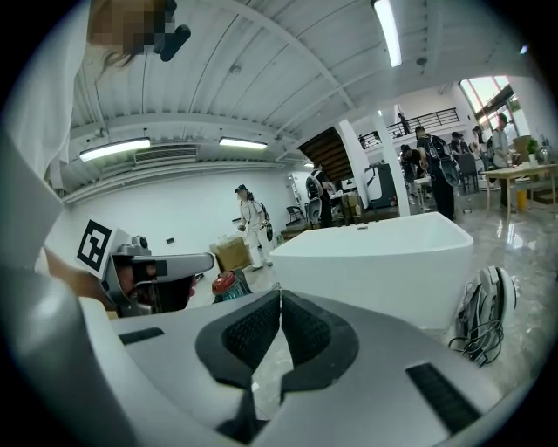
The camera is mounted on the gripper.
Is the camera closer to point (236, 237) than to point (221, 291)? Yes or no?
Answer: No
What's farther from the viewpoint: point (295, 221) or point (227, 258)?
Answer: Point (295, 221)
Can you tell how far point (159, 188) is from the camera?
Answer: Approximately 2.36 m
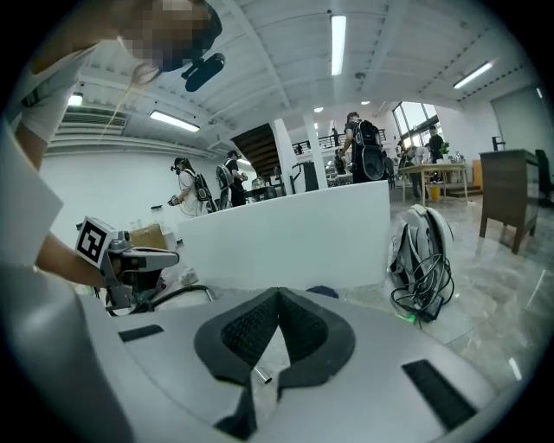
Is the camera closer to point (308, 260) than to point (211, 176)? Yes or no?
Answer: Yes
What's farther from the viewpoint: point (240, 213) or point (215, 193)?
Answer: Point (215, 193)
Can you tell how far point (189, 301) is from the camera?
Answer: Approximately 0.75 m
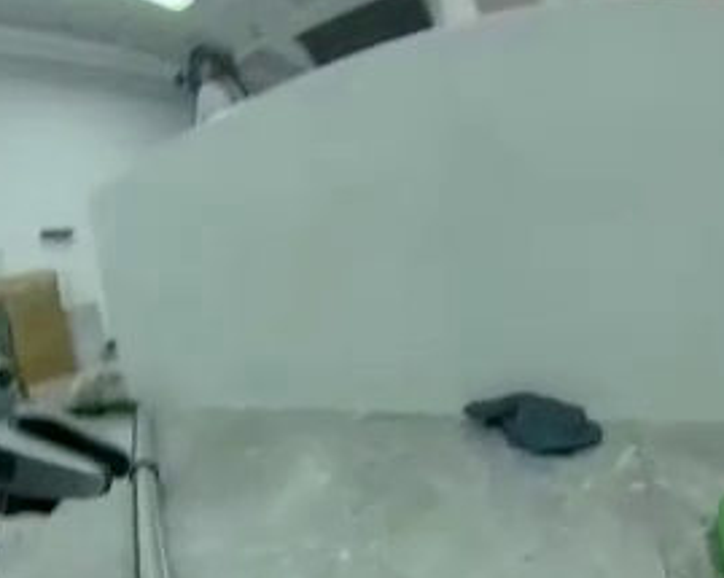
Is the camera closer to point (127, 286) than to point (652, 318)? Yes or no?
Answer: No
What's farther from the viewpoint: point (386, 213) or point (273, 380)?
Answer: Point (273, 380)
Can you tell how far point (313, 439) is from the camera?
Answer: Approximately 0.58 m
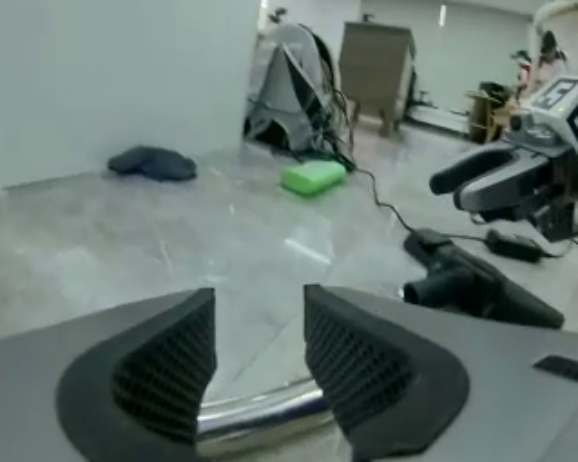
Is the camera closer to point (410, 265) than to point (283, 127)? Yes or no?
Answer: Yes
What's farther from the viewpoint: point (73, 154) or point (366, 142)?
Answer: Point (366, 142)
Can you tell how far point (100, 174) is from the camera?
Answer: Approximately 0.43 m
